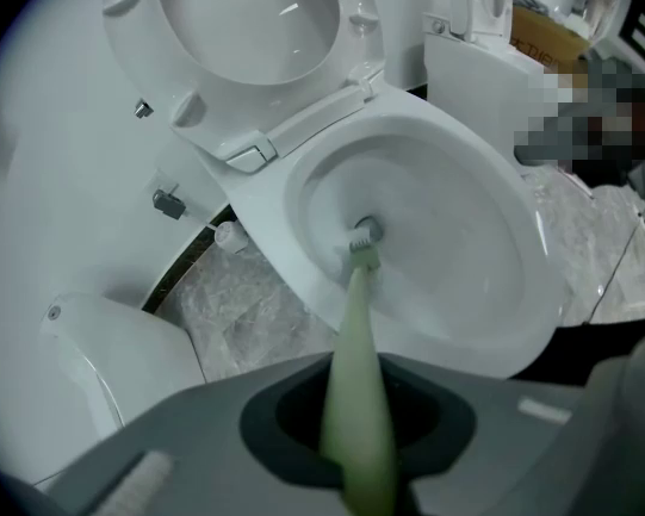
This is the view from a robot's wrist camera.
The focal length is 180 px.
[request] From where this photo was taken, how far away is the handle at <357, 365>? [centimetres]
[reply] 7.8 cm.
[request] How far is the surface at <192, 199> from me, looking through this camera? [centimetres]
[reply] 62.8 cm.
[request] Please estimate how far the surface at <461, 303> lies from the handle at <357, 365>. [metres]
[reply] 0.249 m.
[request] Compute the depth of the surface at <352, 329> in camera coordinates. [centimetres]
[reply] 10.1 cm.
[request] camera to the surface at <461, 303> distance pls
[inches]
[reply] 8.9 in.
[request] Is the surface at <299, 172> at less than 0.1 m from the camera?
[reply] No.
